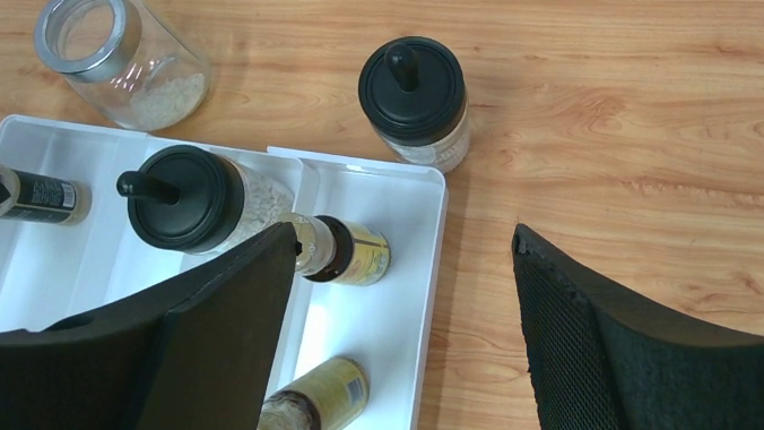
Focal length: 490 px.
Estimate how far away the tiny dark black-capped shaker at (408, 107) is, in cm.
28.1
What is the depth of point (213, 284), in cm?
9.5
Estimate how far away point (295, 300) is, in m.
0.366
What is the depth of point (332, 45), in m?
0.415
